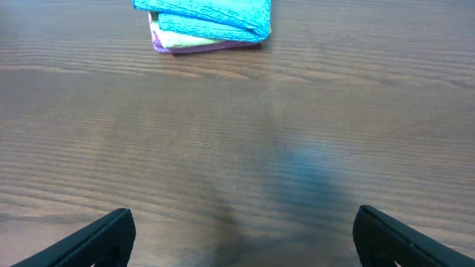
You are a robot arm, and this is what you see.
**As the gripper's camera sees it, which way, up or down, to aim at the fabric near column 230, row 19?**
Up

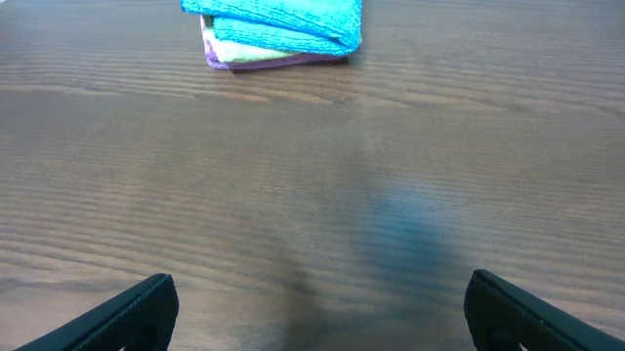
**As the gripper's camera sees it, which way, up or down, to aim at the fabric near column 300, row 25?**
Up

